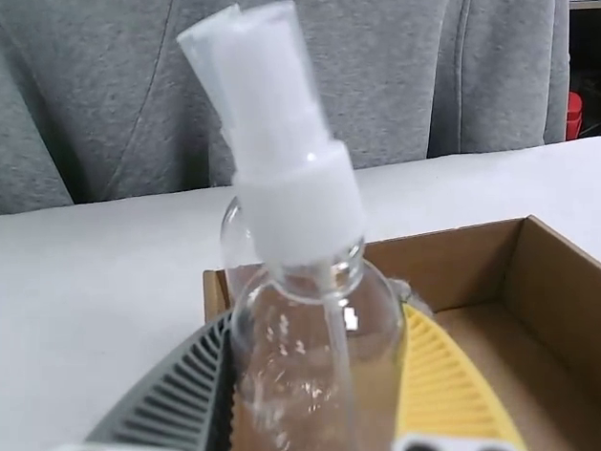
depth of point (105,168) (centimetres) ... 43.8
direct distance point (342,110)–point (105,168) (centimetres) ... 24.4
point (576,385) distance from viewpoint (centimetres) ... 21.8
distance point (61,303) to point (100,346) (centimetres) ... 6.0
which farther point (373,340) or point (100,346) ... point (100,346)
viewer distance to point (61,303) (centimetres) ... 29.7
